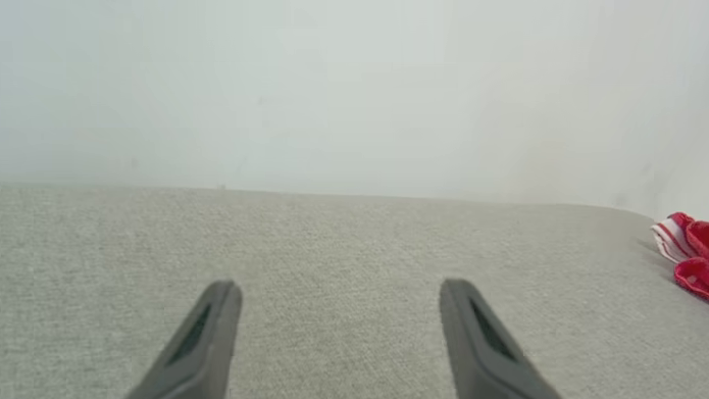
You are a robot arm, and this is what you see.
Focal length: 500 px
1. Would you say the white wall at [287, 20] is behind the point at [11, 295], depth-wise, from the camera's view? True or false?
True
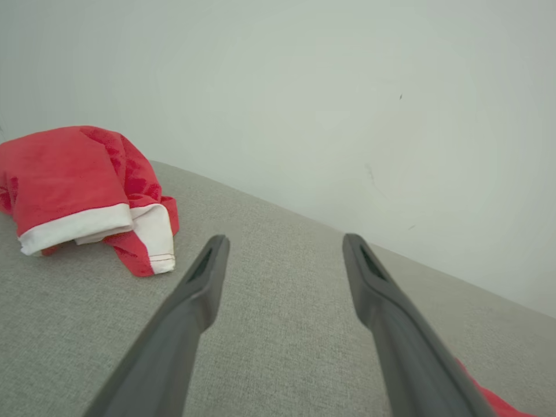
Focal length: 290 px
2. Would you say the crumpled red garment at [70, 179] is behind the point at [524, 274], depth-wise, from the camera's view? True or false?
False
